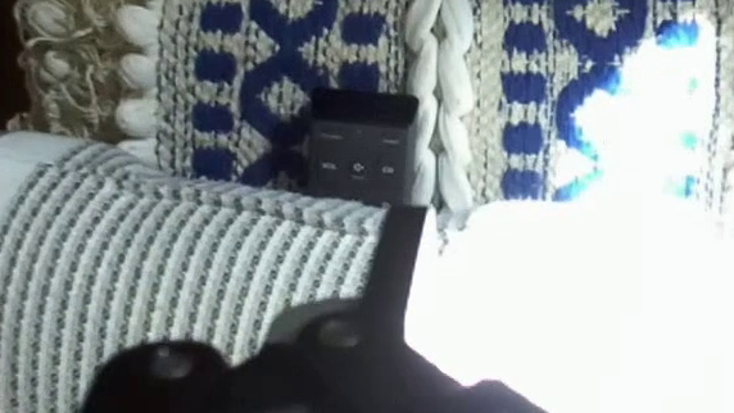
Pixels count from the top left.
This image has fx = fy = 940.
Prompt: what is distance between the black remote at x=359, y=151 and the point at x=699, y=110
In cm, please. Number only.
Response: 14.8

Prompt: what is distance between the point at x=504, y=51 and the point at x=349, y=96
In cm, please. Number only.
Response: 7.0

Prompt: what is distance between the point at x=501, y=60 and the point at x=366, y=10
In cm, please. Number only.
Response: 6.5

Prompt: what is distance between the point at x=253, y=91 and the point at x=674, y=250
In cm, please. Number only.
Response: 21.0

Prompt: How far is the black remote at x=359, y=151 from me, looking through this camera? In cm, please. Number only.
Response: 40.1

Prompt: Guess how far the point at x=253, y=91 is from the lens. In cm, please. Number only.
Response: 43.3

